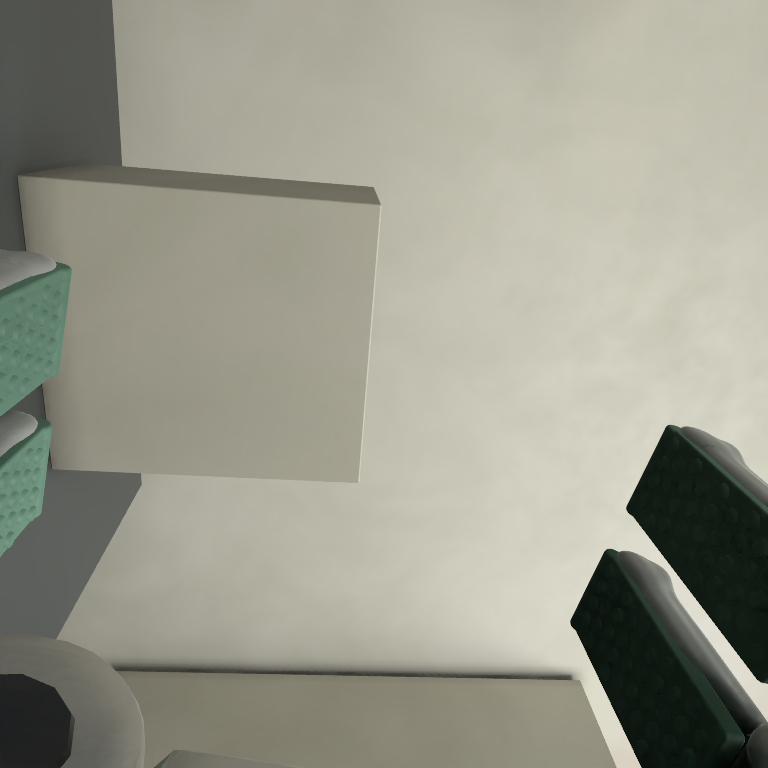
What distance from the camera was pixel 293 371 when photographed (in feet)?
2.34

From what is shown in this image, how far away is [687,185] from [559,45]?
1.226 ft

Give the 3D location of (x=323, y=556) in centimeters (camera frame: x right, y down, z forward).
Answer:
(-14.6, 41.6, 157.6)

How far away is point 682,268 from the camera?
1.36 m

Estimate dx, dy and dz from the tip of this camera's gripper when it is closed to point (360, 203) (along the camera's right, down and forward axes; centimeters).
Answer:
(-1.8, -19.5, 52.2)

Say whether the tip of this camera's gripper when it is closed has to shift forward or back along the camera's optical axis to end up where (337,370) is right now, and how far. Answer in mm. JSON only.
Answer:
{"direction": "forward", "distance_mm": 587}

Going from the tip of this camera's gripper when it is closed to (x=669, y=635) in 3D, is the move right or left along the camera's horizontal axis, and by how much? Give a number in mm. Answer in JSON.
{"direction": "right", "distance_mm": 56}

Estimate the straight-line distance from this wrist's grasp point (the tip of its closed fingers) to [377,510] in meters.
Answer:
1.44

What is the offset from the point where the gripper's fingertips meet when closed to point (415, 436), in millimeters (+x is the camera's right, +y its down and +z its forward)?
(76, 102, 1340)

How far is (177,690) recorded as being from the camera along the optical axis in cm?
160.9

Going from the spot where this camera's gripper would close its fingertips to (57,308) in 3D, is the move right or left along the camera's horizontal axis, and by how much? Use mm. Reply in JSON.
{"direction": "left", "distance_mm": 49}

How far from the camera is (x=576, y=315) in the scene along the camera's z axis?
138.2 cm

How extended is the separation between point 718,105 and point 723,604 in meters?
1.40

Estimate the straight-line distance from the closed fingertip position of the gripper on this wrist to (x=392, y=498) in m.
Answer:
1.42

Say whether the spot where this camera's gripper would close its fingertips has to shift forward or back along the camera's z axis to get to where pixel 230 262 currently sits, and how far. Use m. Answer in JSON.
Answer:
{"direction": "forward", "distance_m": 0.536}

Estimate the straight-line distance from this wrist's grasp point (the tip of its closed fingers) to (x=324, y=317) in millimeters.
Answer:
573

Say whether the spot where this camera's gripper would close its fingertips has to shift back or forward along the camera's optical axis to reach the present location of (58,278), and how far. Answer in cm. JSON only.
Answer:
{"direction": "back", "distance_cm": 2.1}

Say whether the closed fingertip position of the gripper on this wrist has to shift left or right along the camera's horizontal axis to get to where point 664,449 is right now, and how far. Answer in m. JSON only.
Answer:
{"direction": "right", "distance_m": 0.060}

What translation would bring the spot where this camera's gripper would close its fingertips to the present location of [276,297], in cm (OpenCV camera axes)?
(-10.6, -10.6, 55.3)

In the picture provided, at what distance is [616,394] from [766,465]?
0.43m
